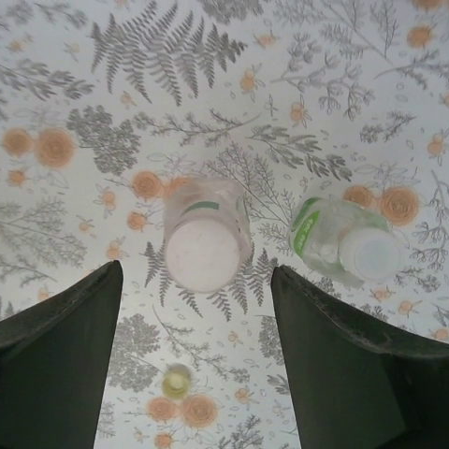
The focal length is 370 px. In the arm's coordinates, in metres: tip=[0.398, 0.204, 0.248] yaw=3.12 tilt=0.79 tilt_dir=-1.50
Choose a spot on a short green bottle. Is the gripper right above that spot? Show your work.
Short green bottle: at (339, 243)
Where the gripper would land: (218, 223)
Offset right in the picture ≈ 0.084 m
Offset up in the picture ≈ 0.000 m
Picture right, in the arm's axes = (cos(yaw), sin(yaw)) = (cos(3.12), sin(3.12)) = (-1.000, 0.022)
Picture up, in the arm's axes = (-sin(yaw), cos(yaw)) = (-0.022, -1.000)
Move = offset right × picture right + offset up × picture up = 0.084 × (-1.000, 0.022) + 0.000 × (-0.022, -1.000) = (-0.084, 0.002) m
New position = tip + move = (0.398, 0.204) + (-0.084, 0.002) = (0.314, 0.206) m
Distance to move = √((-0.084)² + 0.002²) = 0.084 m
Lined up (within 0.02 m)? 0.084 ≥ 0.02, so no
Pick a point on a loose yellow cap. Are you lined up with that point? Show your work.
Loose yellow cap: at (176, 382)
Where the gripper would land: (218, 223)
Offset right in the picture ≈ -0.045 m
Offset up in the picture ≈ -0.176 m
Picture right, in the arm's axes = (cos(yaw), sin(yaw)) = (cos(3.12), sin(3.12)) = (-1.000, 0.022)
Picture up, in the arm's axes = (-sin(yaw), cos(yaw)) = (-0.022, -1.000)
Move = offset right × picture right + offset up × picture up = -0.045 × (-1.000, 0.022) + (-0.176) × (-0.022, -1.000) = (0.049, 0.175) m
New position = tip + move = (0.398, 0.204) + (0.049, 0.175) = (0.447, 0.379) m
Distance to move = √(0.049² + 0.175²) = 0.182 m
Lined up (within 0.02 m)? 0.182 ≥ 0.02, so no
